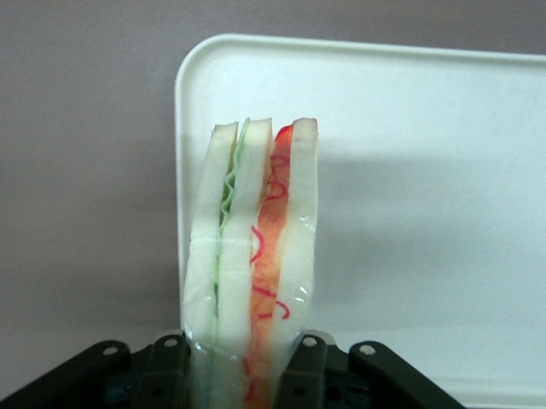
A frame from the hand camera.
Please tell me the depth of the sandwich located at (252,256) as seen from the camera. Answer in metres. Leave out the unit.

0.119

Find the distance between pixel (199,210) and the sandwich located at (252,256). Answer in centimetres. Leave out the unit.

2.9

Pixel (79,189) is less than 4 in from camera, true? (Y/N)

N

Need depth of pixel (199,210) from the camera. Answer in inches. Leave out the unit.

5.1

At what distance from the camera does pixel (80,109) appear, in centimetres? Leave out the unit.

21.7

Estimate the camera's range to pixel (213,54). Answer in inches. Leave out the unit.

8.1

